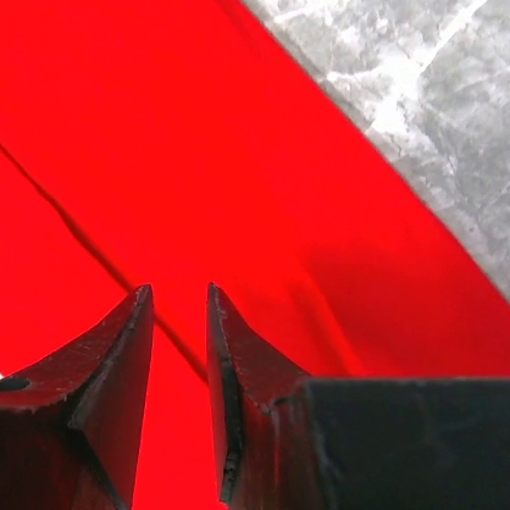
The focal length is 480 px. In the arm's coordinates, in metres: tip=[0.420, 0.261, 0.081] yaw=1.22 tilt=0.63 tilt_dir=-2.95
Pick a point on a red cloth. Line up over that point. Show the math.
Red cloth: at (116, 68)
Where the gripper would land: (233, 237)
Offset right in the picture ~ -0.048 m
Offset up in the picture ~ 0.067 m
Picture right, in the arm's axes = (cos(yaw), sin(yaw)) = (cos(1.22), sin(1.22)) = (0.344, 0.939)
Picture up, in the arm's axes = (-sin(yaw), cos(yaw)) = (-0.939, 0.344)
Move = offset right * picture right + offset up * picture up = -0.048 * (0.344, 0.939) + 0.067 * (-0.939, 0.344) = (-0.079, -0.022) m
New position = tip + move = (0.420, 0.261) + (-0.079, -0.022) = (0.341, 0.239) m
Distance to move = sqrt((-0.079)**2 + (-0.022)**2) = 0.082 m
Lined up before moving (within 0.02 m)? 0.082 >= 0.02, so no
